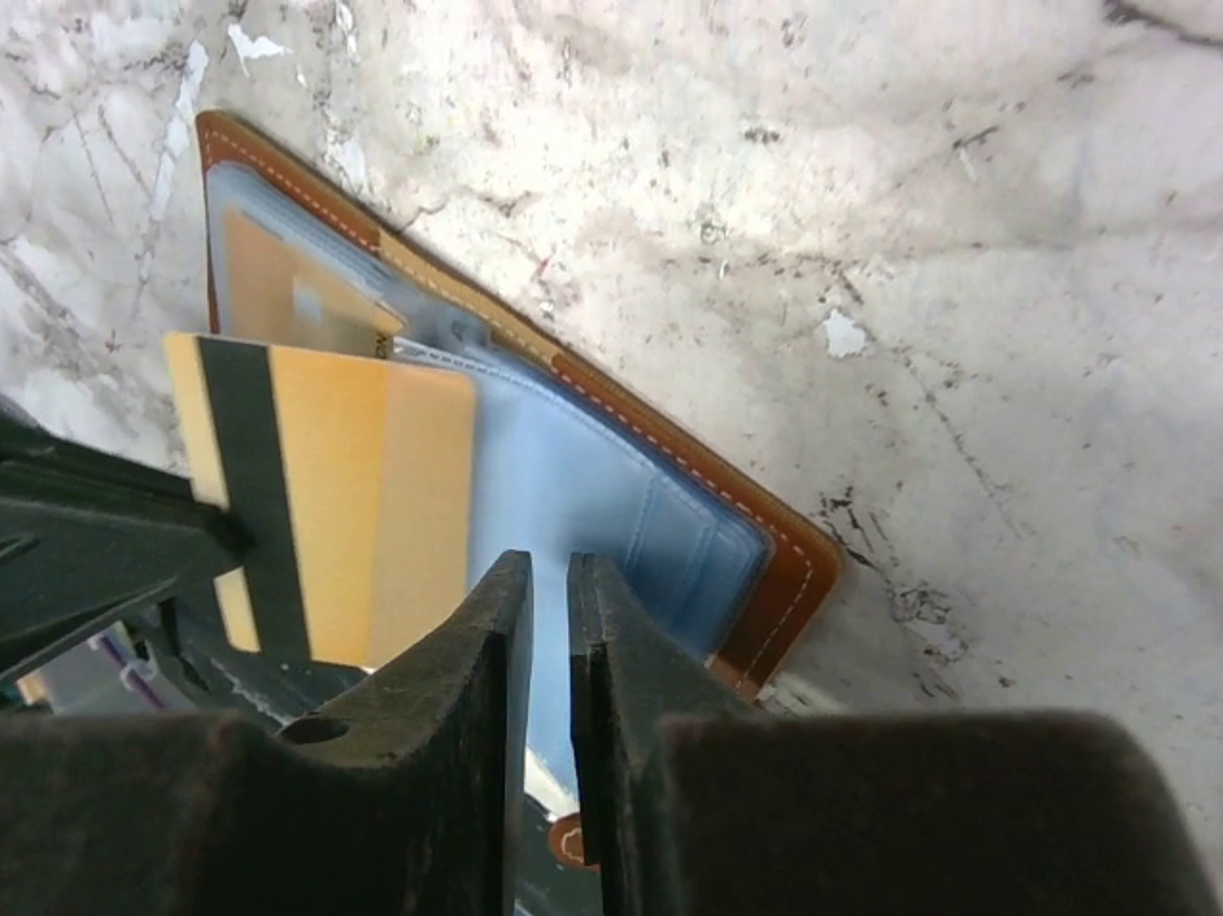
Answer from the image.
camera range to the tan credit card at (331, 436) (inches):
6.0
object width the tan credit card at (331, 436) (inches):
2.1
